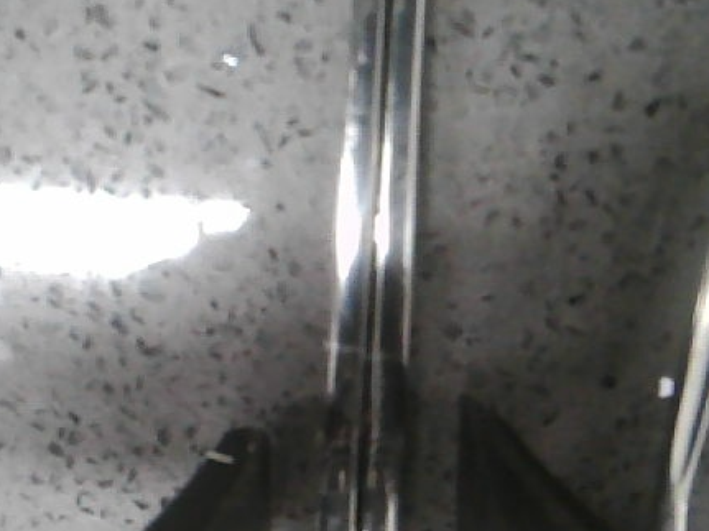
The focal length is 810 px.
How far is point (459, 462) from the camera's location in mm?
117

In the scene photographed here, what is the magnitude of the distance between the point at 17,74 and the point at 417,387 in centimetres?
7.3

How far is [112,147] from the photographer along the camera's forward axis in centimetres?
11.4

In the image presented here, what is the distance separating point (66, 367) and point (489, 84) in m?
0.075

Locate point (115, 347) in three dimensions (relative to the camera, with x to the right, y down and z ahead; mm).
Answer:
(-36, 12, 122)

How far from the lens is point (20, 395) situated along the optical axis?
124 millimetres

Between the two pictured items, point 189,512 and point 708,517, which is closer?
point 189,512

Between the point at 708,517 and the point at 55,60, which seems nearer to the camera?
the point at 55,60

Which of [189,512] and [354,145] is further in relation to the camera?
[354,145]

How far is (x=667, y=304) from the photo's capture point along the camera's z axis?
0.123 m

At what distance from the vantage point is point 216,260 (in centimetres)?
11.9

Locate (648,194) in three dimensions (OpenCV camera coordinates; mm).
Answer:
(43, -10, 118)

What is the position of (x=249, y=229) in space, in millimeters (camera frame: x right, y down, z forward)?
(-15, -5, 118)

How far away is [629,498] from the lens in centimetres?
13.1

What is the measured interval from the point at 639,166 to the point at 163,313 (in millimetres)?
73

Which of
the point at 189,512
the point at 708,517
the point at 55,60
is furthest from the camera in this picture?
the point at 708,517

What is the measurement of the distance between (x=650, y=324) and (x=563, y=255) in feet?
0.058

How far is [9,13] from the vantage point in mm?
109

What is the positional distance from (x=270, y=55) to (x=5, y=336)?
57mm

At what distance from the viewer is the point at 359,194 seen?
117 millimetres

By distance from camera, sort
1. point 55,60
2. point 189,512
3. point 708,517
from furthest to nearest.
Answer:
1. point 708,517
2. point 55,60
3. point 189,512

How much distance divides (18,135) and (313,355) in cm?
5.3

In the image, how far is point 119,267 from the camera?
11.9 cm
